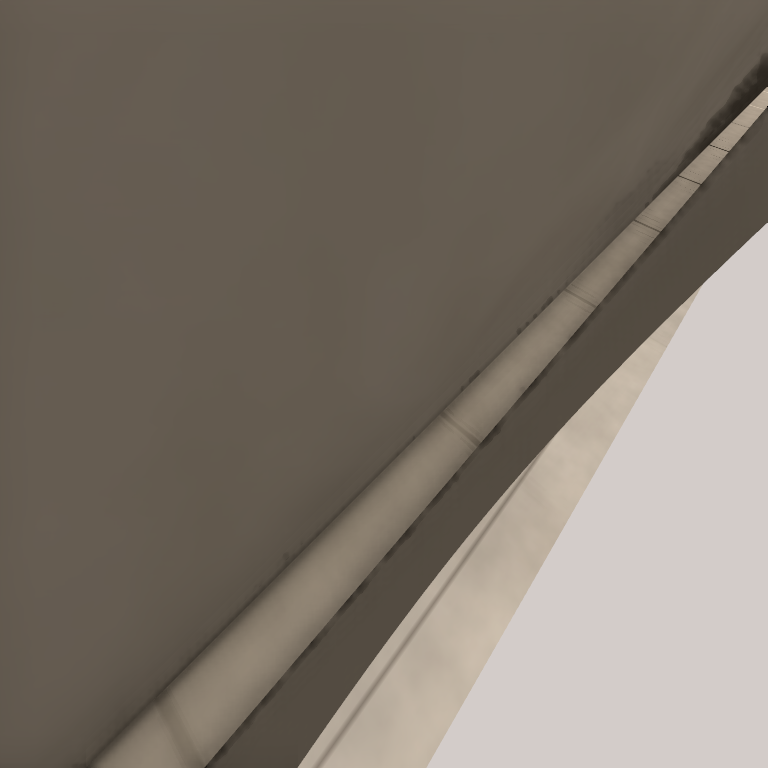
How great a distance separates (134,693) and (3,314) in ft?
1.51

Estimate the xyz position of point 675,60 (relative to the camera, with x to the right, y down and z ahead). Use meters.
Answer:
(0.302, -0.335, 0.330)

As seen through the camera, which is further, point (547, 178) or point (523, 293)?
point (523, 293)

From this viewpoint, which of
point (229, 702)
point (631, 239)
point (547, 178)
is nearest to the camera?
point (547, 178)

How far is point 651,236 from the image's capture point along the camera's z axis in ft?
3.79

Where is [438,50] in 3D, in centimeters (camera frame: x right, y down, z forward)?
(2.0, -12.0, 11.5)

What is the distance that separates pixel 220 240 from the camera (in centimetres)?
10.0

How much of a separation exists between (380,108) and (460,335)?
0.973 ft

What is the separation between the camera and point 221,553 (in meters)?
0.27

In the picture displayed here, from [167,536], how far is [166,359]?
0.435ft

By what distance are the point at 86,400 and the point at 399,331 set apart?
0.611 feet

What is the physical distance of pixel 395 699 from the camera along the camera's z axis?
0.43 metres

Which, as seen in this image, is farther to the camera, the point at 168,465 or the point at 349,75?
the point at 168,465

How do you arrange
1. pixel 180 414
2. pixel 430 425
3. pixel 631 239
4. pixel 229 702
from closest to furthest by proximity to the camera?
pixel 180 414
pixel 229 702
pixel 430 425
pixel 631 239

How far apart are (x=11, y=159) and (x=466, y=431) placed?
66.1 centimetres

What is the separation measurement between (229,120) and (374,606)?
111 millimetres

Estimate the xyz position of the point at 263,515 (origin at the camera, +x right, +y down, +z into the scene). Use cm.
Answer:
(-10.6, 11.6, 28.1)

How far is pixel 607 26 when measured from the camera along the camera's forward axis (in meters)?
0.19

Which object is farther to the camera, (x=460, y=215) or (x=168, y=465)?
(x=460, y=215)

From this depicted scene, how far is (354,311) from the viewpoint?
18.2 cm

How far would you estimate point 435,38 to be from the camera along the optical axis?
11.1 centimetres

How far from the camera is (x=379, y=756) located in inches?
15.76

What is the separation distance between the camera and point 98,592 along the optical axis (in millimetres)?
171
